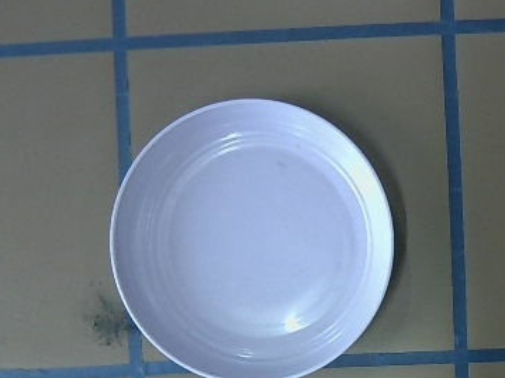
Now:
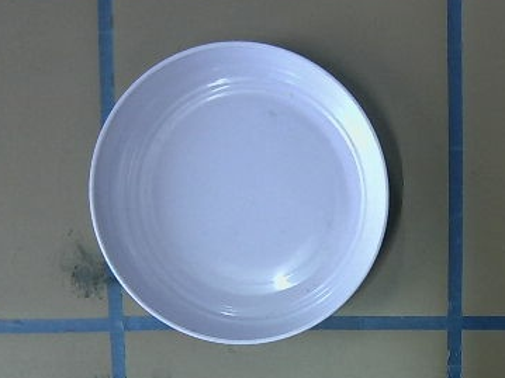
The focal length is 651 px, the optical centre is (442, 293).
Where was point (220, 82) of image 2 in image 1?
[231, 136]
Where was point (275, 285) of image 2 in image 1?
[286, 327]
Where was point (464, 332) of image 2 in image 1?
[471, 365]
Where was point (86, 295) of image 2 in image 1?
[107, 343]
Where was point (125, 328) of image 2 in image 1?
[146, 373]
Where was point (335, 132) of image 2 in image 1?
[341, 180]
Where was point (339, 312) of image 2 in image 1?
[350, 350]
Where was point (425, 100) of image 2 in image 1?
[425, 146]
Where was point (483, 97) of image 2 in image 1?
[479, 141]
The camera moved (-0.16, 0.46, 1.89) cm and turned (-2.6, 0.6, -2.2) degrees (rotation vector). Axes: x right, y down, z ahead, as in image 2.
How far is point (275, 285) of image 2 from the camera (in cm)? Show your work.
In image 1: (286, 327)
Lens distortion: small
Corrected for the turn = (286, 327) rotated by (2.6, -0.6, 2.2) degrees = (278, 291)
Parallax in y = 291 - 285 = 6 px, too small to triangulate
Depth: about 45.6 cm
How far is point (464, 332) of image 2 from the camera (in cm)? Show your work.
In image 1: (471, 365)
Lens distortion: small
Corrected for the turn = (471, 365) rotated by (2.6, -0.6, 2.2) degrees = (462, 336)
Parallax in y = 336 - 332 = 4 px, too small to triangulate
Depth: about 45.9 cm
